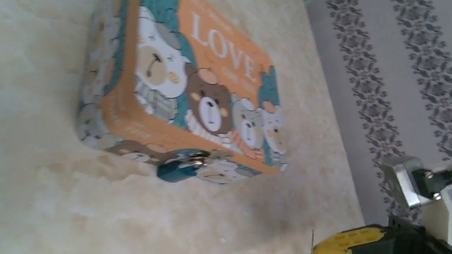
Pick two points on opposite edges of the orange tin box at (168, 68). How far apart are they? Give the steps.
Real size ≈ 18.1 cm
Endpoints: (88, 46), (279, 99)
Size in the image = √((279 - 88)² + (99 - 46)²) = 198 px
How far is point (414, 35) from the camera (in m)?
0.685
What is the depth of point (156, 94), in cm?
18.8
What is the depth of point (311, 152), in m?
0.552
